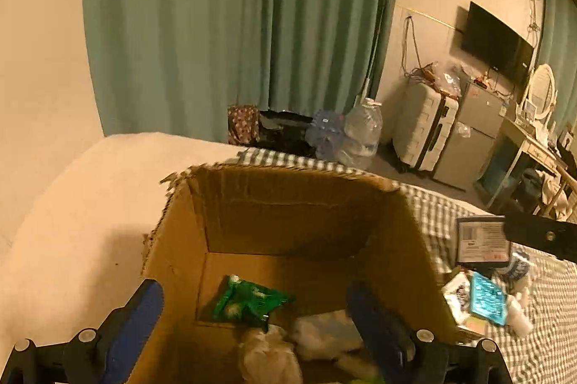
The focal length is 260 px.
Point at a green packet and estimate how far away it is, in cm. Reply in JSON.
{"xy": [251, 301], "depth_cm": 25.8}
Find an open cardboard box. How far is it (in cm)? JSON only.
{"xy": [290, 219], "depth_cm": 28.0}
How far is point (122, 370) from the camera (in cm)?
6.4
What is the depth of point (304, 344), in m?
0.22
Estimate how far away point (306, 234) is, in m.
0.29
